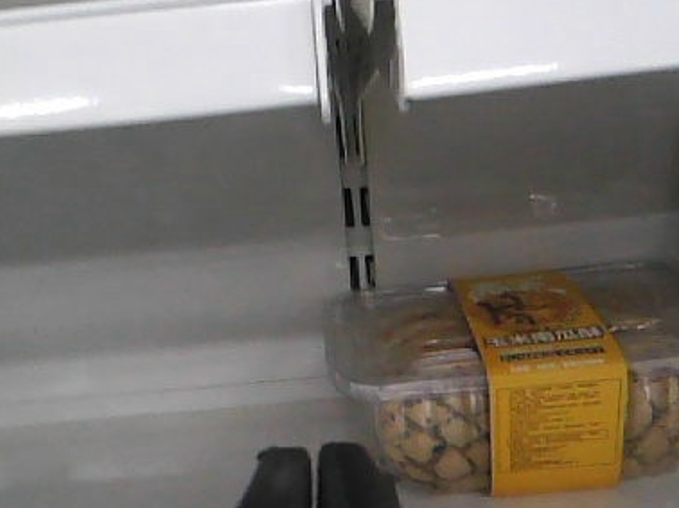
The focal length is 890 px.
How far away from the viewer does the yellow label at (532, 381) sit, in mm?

Seen from the camera, the yellow label at (532, 381) lies at a depth of 471 mm.

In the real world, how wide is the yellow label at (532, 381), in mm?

The real-world width of the yellow label at (532, 381) is close to 73 mm.

